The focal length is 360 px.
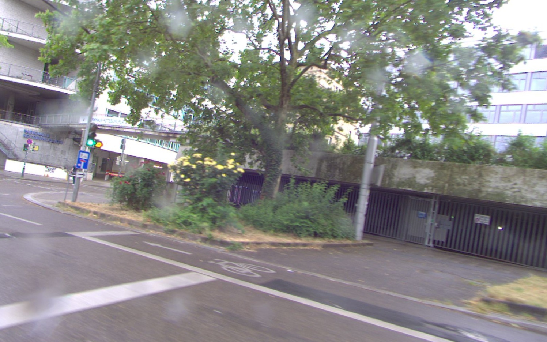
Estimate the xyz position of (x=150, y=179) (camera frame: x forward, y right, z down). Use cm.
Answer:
(1271, -441, 30)

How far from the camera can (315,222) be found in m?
12.4

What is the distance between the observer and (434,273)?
1003 centimetres

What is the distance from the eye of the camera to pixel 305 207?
12.1 metres

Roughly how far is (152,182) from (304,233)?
18.4 feet

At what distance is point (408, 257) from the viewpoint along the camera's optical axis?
12.9 metres

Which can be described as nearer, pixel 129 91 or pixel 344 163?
pixel 129 91

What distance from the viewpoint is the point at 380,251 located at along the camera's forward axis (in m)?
13.5

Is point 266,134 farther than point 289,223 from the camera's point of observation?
Yes

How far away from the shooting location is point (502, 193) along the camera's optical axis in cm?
1618

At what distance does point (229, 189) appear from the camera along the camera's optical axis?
10557mm

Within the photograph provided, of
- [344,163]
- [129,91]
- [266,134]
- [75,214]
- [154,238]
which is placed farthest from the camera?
[344,163]

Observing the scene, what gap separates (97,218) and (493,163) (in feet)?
55.0

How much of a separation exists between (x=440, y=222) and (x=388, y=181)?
3.13 metres

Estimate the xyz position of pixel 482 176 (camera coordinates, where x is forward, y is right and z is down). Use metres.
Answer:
(16.78, 9.34, 0.25)

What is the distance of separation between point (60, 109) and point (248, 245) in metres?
39.9

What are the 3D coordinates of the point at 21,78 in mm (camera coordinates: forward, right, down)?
(37371, -26827, -9505)

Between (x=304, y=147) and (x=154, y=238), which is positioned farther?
(x=304, y=147)

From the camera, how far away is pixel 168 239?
29.9ft

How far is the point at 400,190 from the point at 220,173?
11424 mm

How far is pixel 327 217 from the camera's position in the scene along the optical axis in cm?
1311

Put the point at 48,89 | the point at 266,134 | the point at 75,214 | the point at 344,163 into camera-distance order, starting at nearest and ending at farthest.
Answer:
the point at 75,214 → the point at 266,134 → the point at 344,163 → the point at 48,89

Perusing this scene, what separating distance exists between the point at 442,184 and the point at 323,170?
641cm
